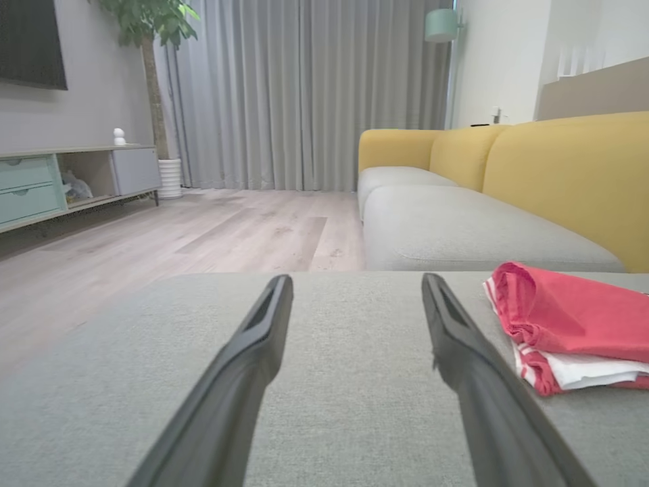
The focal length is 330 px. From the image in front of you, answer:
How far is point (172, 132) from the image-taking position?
374.7 cm

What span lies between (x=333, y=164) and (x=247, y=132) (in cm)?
98.4

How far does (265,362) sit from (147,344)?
0.32 m

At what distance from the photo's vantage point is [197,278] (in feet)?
1.70

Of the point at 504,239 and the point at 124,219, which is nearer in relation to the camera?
the point at 504,239

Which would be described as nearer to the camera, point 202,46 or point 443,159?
point 443,159

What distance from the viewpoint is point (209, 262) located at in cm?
163.4

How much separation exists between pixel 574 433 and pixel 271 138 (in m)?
3.80

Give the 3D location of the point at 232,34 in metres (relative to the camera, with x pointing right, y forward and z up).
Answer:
(-0.924, 3.468, 2.114)

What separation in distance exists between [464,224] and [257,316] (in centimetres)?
83.0

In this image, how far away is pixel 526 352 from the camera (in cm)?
26.7

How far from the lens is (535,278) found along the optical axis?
1.041 ft

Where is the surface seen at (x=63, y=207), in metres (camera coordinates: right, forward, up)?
(-1.451, 1.944, 0.197)

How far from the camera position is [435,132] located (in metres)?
2.76

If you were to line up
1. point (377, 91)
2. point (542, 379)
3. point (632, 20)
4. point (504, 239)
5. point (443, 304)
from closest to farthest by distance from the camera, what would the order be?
point (443, 304) < point (542, 379) < point (504, 239) < point (632, 20) < point (377, 91)

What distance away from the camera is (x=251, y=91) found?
360.0 centimetres

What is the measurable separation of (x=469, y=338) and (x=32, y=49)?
2.85 meters

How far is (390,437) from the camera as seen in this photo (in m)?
0.22

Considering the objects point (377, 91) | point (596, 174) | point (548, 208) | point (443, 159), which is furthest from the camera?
point (377, 91)

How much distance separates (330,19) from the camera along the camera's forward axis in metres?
3.35

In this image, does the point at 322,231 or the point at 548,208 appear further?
the point at 322,231

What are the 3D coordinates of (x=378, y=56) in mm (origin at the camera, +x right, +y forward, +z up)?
(554, 3404, 1918)

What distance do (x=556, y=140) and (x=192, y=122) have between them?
359.8cm
